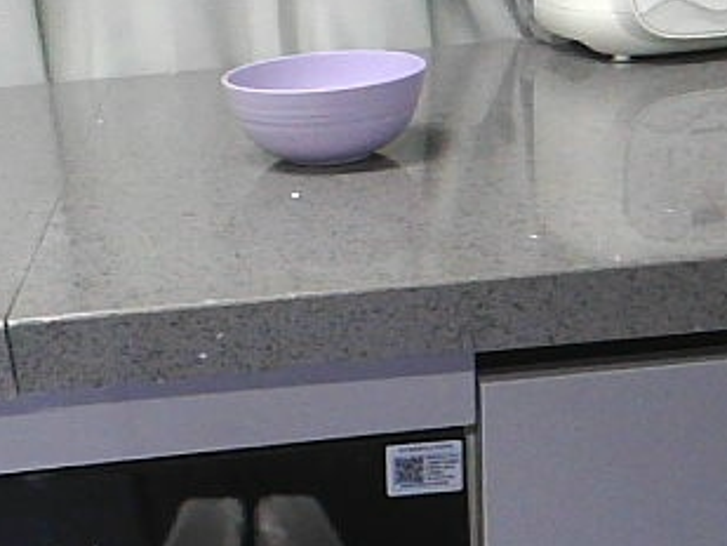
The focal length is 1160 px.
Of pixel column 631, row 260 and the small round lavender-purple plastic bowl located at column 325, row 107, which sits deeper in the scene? small round lavender-purple plastic bowl located at column 325, row 107
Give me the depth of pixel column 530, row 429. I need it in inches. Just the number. 24.3
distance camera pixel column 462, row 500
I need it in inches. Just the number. 24.9
